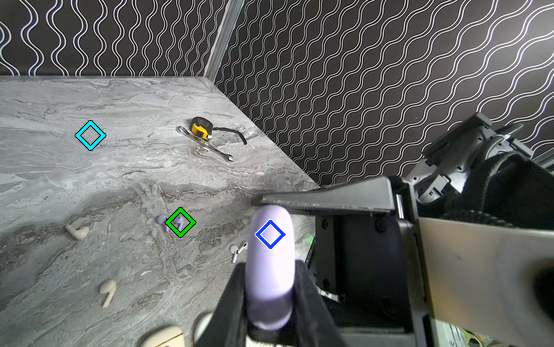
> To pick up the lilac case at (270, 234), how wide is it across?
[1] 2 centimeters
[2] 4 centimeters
1
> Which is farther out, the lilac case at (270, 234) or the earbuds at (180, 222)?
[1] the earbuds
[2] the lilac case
1
